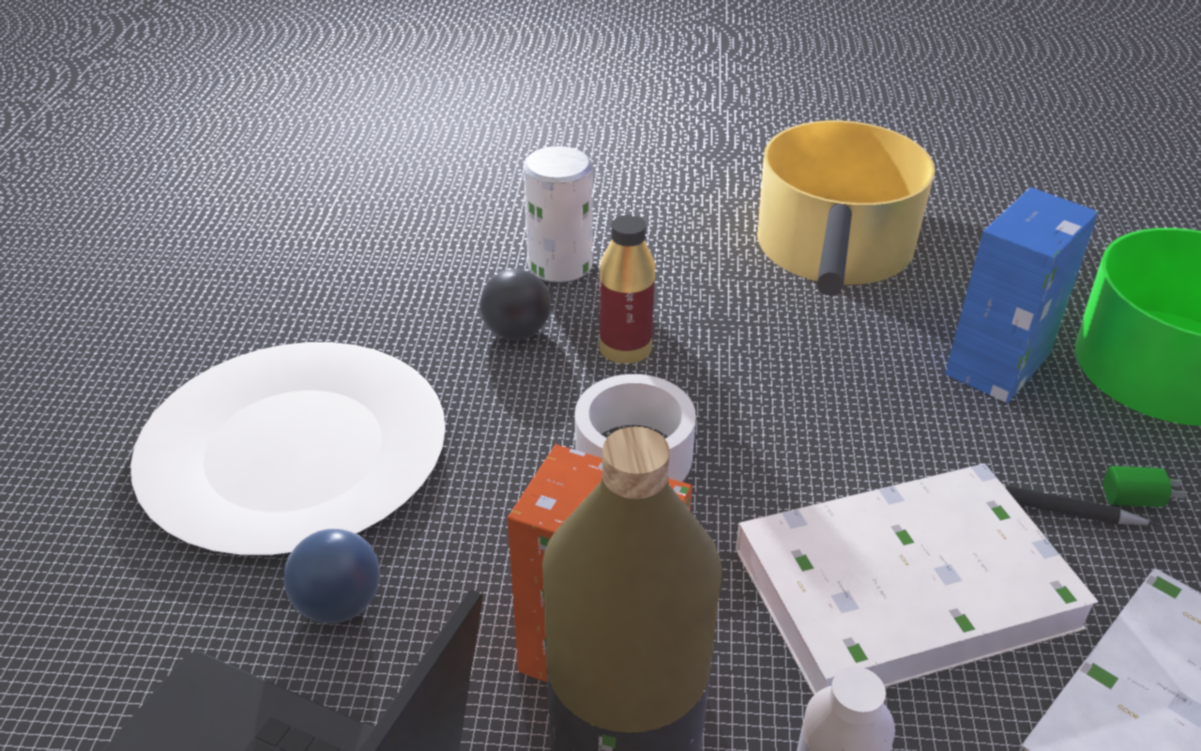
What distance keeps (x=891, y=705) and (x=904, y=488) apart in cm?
18.0

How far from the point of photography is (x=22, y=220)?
1.214m

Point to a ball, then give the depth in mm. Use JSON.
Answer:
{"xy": [331, 575], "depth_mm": 767}

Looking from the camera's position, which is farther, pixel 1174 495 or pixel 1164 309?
pixel 1164 309

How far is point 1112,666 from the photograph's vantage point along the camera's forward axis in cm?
77.3

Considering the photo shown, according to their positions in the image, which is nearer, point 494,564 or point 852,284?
point 494,564

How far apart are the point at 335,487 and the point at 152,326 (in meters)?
0.305

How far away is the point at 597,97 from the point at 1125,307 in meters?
0.730

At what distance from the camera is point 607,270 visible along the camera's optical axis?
0.979 m

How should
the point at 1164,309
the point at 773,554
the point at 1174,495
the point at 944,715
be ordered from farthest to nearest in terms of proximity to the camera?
the point at 1164,309 → the point at 1174,495 → the point at 773,554 → the point at 944,715

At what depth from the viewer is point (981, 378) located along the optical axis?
0.999 metres

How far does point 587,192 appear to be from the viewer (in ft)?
3.534

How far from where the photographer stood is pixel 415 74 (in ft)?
4.893

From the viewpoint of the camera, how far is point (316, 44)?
1.562 metres

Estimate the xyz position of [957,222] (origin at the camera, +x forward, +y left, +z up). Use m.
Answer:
(1.221, -0.389, 0.166)

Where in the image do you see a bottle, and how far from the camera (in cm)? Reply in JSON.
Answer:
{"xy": [630, 609], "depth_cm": 51.5}

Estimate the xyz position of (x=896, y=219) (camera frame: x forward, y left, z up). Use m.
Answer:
(1.089, -0.287, 0.152)

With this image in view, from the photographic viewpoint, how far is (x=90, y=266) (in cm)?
114.8

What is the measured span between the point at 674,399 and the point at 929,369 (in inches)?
10.38
